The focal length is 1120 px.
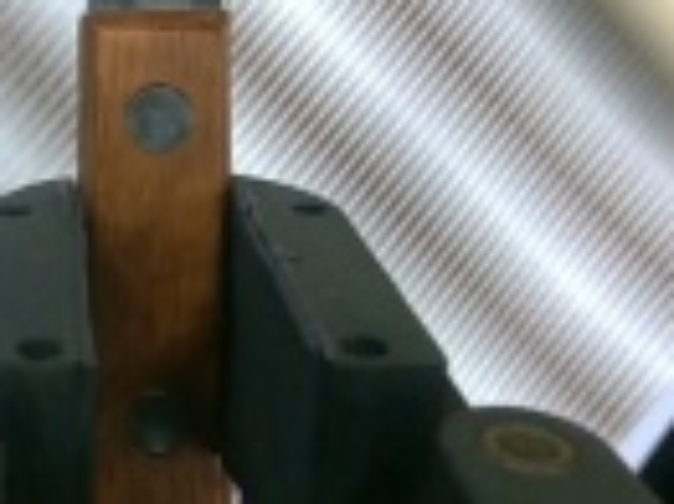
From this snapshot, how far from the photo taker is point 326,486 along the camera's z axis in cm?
7.7

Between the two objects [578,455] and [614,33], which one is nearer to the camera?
[578,455]

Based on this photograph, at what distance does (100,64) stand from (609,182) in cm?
11.9

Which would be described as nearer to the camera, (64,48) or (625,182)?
(64,48)

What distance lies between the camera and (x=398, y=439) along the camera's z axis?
0.254 ft

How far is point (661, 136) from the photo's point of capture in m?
0.192

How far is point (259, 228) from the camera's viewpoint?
9.1 cm

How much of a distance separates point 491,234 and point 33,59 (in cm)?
7.5

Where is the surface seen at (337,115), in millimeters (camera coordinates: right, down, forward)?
(-1, -20, 169)

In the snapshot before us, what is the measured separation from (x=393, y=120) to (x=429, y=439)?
10.0cm

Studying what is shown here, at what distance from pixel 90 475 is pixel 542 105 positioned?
125 millimetres

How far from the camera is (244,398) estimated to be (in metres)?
0.090

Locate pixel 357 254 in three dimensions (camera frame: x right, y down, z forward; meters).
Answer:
(0.001, 0.000, 0.091)

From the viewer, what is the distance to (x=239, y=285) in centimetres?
9.2

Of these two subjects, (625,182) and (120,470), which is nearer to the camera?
(120,470)

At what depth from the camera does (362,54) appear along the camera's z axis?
170 mm

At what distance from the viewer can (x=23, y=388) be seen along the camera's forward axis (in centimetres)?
7.0

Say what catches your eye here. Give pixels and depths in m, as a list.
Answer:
- knife (156, 172): 0.090 m
